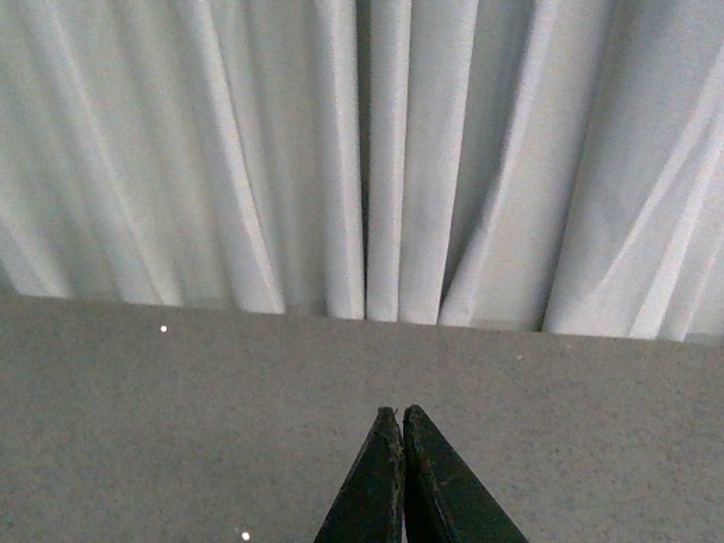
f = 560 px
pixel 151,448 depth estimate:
43 cm.
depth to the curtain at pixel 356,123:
46 cm.
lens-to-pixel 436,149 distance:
45 cm.
